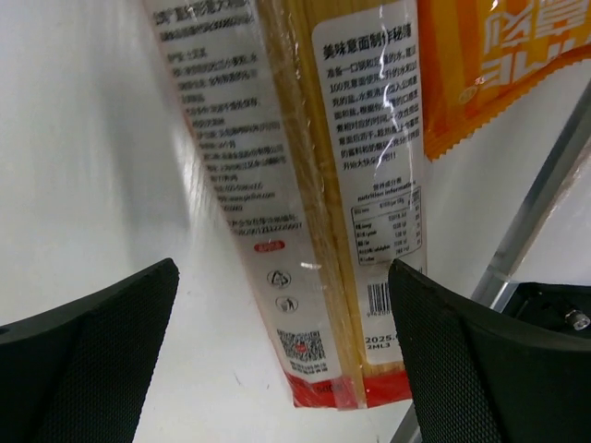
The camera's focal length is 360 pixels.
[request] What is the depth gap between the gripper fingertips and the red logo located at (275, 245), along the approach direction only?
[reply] Roughly 0.007 metres ahead of the tips.
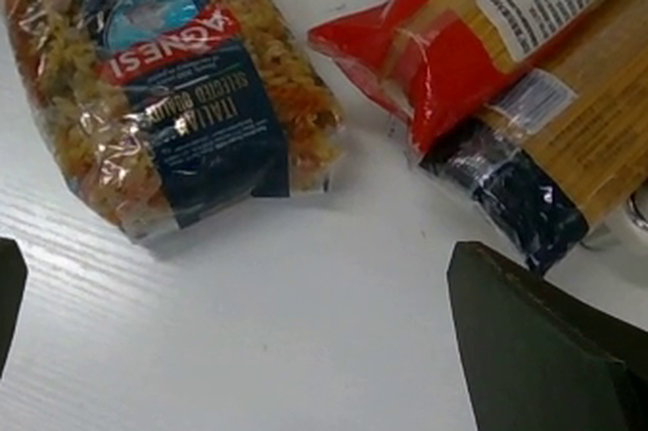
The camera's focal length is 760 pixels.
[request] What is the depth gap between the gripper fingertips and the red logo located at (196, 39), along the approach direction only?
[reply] Roughly 0.197 metres ahead of the tips.
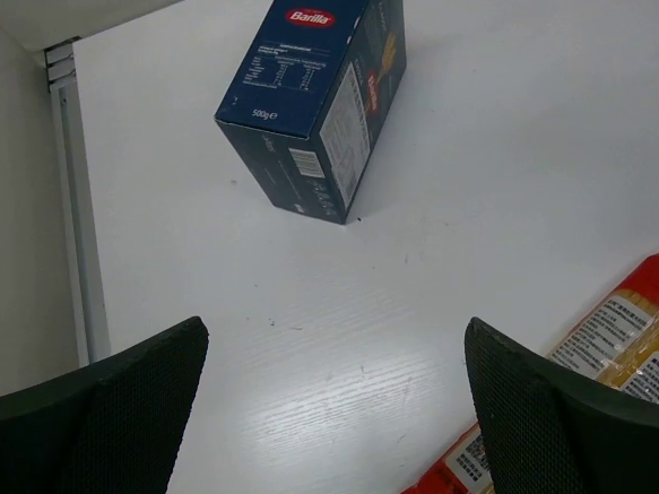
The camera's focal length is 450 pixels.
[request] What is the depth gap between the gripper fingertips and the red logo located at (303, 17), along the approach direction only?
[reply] Roughly 0.277 metres ahead of the tips.
